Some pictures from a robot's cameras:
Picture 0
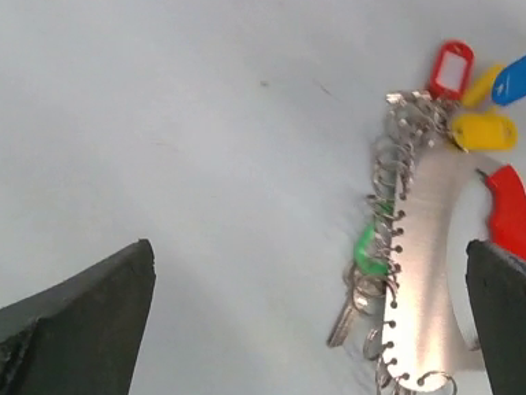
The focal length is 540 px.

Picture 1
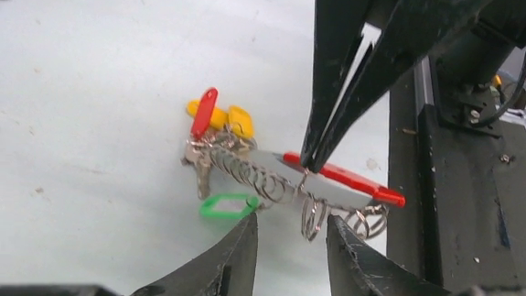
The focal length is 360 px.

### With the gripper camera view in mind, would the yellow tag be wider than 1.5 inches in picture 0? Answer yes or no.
no

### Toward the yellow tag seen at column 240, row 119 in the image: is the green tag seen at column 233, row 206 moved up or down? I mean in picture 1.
up

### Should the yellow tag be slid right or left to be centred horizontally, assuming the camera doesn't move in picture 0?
left

